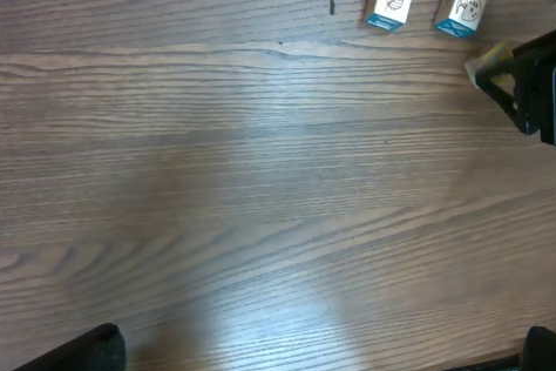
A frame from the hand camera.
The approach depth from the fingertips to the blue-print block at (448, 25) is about 31.7cm.
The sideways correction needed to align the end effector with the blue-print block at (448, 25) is 12.0cm right.
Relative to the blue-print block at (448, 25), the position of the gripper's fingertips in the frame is lower.
